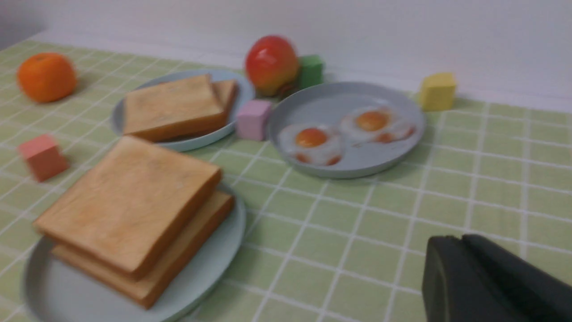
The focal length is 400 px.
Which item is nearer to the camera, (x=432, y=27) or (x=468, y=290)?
(x=468, y=290)

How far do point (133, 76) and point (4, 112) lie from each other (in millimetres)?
190

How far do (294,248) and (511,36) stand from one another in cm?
39.7

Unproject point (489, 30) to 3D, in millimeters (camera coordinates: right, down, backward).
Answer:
(252, -178, -525)

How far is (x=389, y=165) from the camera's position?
0.43 meters

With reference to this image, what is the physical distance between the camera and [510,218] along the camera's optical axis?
1.249 feet

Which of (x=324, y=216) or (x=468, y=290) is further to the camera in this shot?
(x=324, y=216)

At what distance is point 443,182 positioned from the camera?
0.42 m

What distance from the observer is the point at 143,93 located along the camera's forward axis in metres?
0.54

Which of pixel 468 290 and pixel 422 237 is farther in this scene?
pixel 422 237

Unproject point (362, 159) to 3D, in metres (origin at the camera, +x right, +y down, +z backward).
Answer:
(0.077, -0.010, -0.456)

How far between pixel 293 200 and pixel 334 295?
0.12m

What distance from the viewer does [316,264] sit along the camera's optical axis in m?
0.35

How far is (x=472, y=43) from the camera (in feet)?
1.78

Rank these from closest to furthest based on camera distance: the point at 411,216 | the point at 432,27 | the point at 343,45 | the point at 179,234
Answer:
the point at 179,234
the point at 411,216
the point at 432,27
the point at 343,45

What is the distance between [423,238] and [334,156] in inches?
5.39

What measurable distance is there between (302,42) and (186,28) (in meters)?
0.22

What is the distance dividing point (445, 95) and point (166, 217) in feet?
1.20

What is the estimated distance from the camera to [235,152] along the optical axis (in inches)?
19.23

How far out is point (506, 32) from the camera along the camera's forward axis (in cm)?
52.0

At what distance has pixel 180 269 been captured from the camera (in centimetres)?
35.3

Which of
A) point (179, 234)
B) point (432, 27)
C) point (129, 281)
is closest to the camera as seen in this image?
point (129, 281)

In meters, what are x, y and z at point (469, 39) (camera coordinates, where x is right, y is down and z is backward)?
(0.232, -0.172, -0.542)
